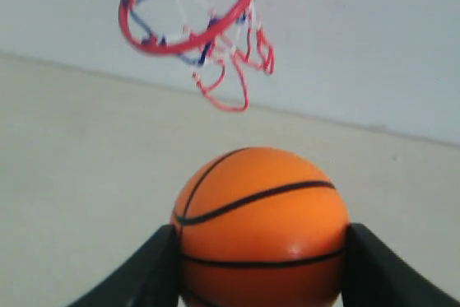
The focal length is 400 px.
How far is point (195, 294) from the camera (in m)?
0.10
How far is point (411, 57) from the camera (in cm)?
32.3
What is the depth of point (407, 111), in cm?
37.8
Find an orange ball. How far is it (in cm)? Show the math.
Pixel: (260, 218)
Opposite edges: (182, 257), (344, 232)
Span in the image = sqrt((344 - 182)^2 + (257 - 232)^2) = 164 px
True span ≈ 4.3 cm
Distance = focal length * true span / span in the image = 400 * 4.3 / 164 = 10.5 cm
